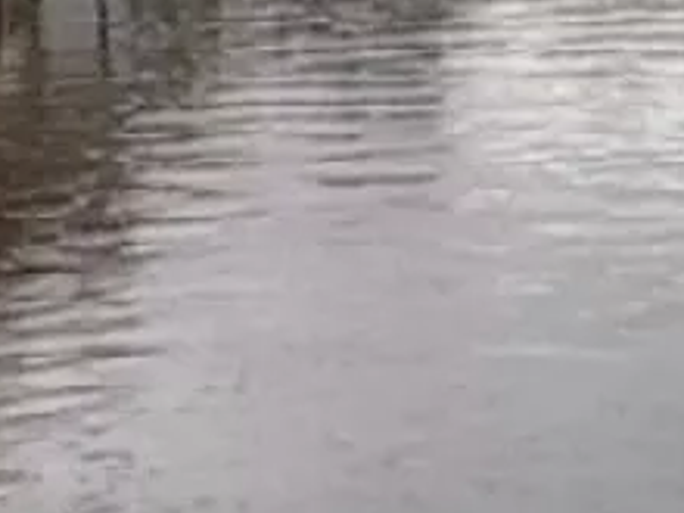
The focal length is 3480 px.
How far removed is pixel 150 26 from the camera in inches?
657

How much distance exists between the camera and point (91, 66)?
14956 mm

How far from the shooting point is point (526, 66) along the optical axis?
14202 mm

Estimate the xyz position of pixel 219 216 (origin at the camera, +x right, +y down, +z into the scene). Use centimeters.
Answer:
(-38, -12, 1070)

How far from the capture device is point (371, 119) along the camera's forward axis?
1264cm

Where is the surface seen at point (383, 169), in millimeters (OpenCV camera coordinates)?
(137, -286, 11475)

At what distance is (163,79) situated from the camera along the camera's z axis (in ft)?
47.1

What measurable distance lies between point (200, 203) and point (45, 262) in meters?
1.02

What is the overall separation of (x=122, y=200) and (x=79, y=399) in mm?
2974

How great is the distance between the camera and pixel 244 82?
554 inches

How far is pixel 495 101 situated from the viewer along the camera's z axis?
13126 millimetres

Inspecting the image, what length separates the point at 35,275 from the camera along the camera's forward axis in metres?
9.84

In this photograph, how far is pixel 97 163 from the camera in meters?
11.9

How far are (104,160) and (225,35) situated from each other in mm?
4070

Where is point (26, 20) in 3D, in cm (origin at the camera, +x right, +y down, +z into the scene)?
(-157, -118, 1725)
